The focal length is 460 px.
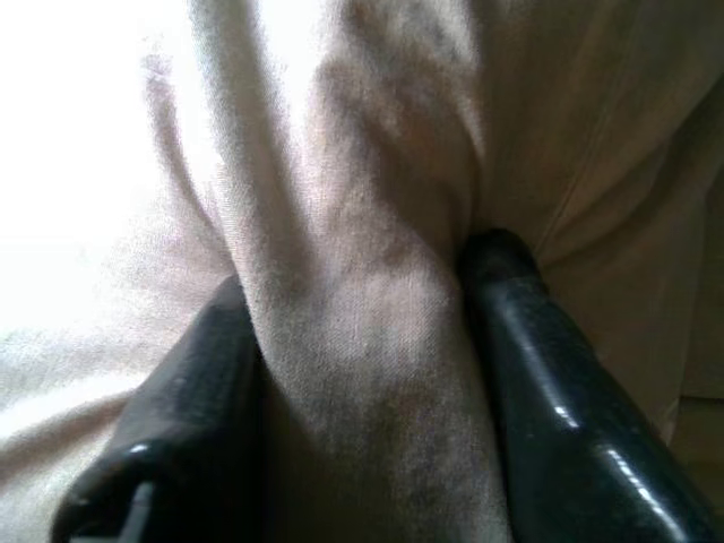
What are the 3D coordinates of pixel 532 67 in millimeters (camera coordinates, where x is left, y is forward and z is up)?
(-32, 83, 38)

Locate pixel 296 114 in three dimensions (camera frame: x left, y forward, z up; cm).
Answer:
(1.0, 7.1, 2.4)

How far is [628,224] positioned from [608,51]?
1.60 inches

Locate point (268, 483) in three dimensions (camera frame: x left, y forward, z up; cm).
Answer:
(1.3, 6.3, -3.0)

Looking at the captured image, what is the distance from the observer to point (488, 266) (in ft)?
0.26

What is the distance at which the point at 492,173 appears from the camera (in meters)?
0.09

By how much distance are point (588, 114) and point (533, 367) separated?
0.191ft

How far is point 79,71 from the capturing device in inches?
3.94

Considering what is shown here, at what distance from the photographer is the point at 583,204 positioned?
9.8 cm

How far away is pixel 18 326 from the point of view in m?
0.10

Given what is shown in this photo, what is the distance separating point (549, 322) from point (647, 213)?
6.4cm

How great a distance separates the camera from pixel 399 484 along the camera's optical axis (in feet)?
0.21

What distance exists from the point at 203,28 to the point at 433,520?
0.08m

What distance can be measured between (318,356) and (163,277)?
0.05 meters

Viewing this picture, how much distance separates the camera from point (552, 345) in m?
0.06

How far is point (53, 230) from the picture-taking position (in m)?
0.10

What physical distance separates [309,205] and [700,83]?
8.2 centimetres

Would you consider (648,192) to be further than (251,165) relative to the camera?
Yes

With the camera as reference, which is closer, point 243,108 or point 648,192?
point 243,108

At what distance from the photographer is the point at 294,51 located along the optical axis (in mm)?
72

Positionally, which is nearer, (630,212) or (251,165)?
(251,165)
